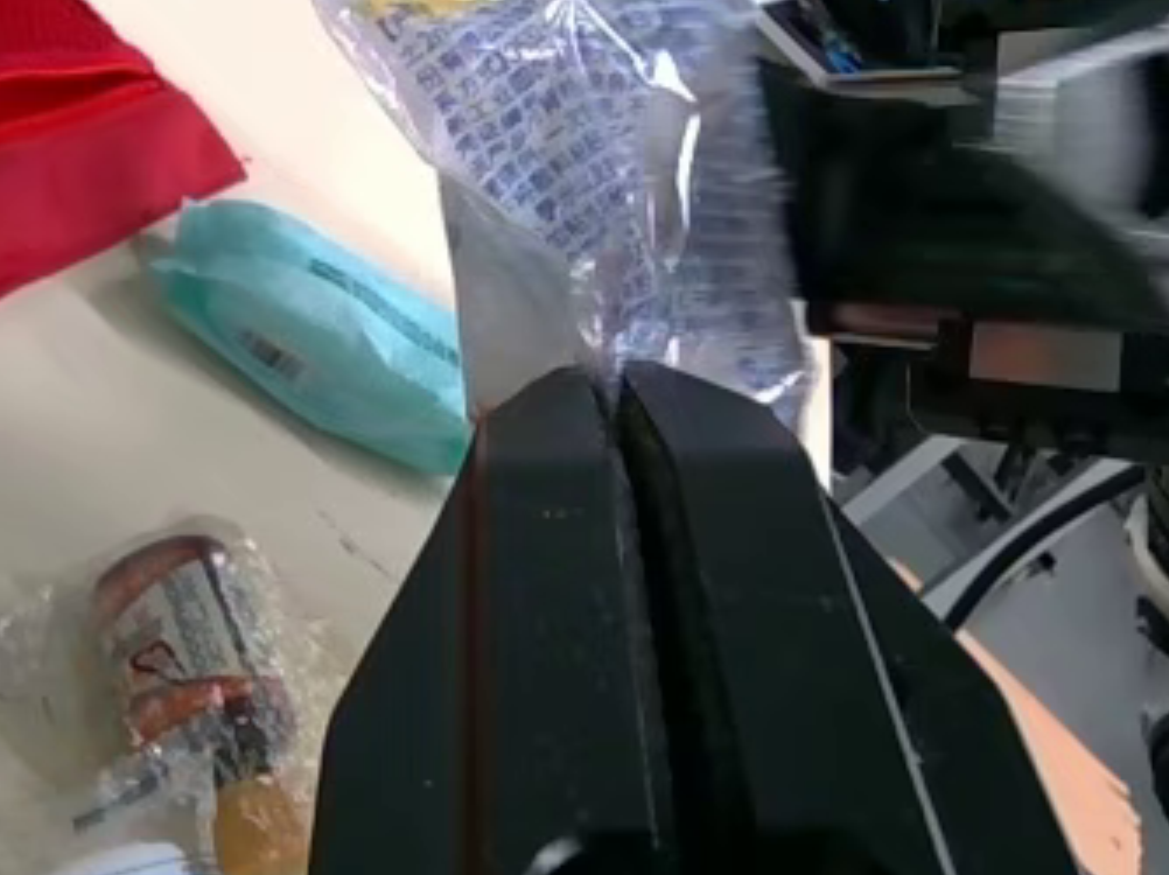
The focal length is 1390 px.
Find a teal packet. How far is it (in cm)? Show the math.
Position in the image: (341, 344)
Opposite edges: (280, 404), (366, 264)
Size in the image = √((366 − 280)² + (404 − 264)²) = 164 px
True size ≈ 4.1 cm
Distance = focal length × true size / size in the image = 1390 × 4.1 / 164 = 34.7 cm
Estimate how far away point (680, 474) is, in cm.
7.5
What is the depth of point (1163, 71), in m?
0.114
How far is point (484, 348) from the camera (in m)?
0.117
